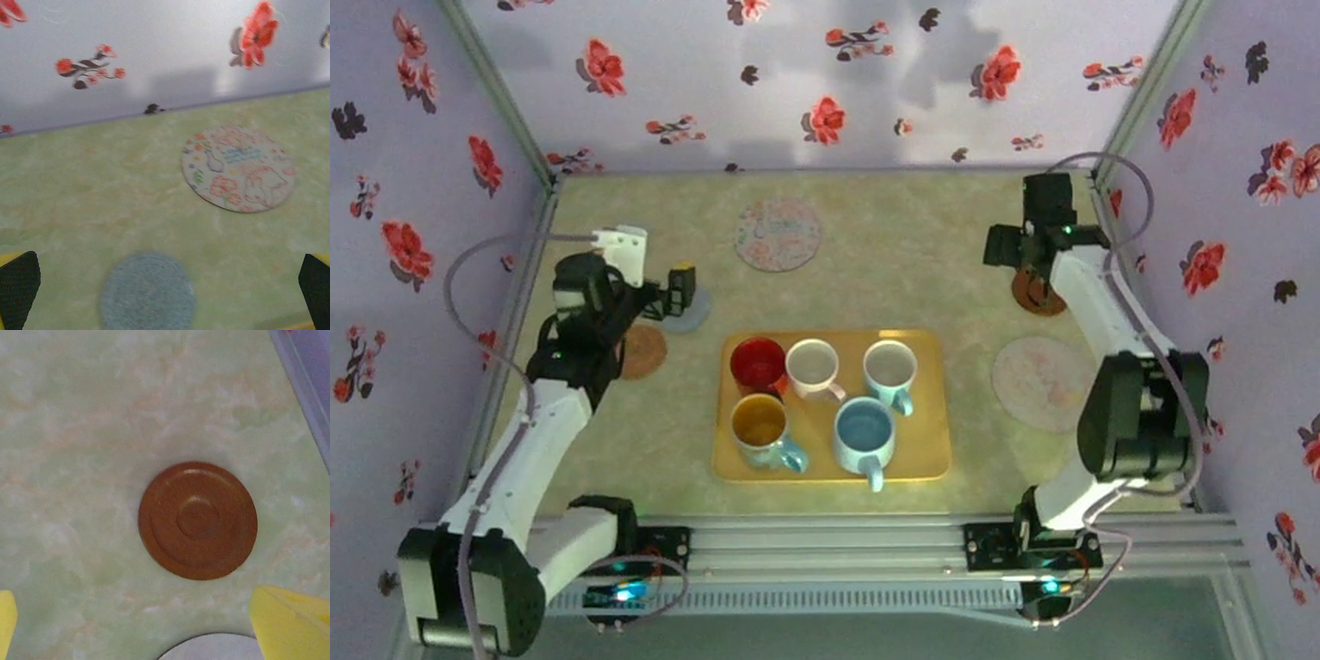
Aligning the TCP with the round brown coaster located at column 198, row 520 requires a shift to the right.
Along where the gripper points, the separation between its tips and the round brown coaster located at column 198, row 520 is 14.8 centimeters.
